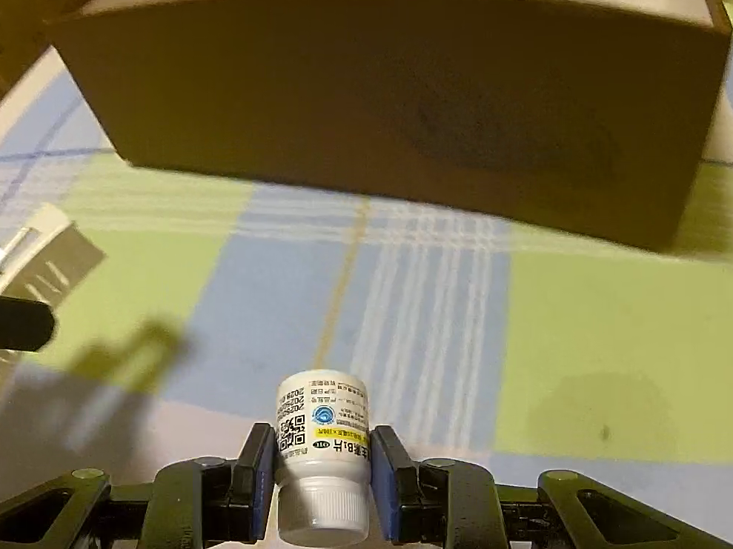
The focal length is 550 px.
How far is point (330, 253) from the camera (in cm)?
26.6
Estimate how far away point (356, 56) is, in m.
0.208
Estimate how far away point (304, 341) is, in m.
0.239
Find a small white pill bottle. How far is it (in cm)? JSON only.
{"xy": [321, 473], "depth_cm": 12.4}
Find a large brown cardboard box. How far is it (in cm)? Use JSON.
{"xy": [502, 38], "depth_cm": 17.3}
